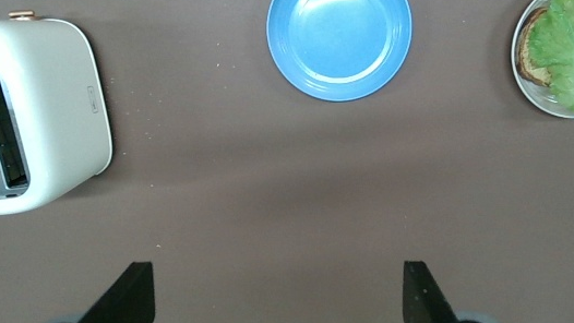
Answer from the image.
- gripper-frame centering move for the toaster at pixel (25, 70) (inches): 11.8 to the left and 3.2 up
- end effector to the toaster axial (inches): 12.0
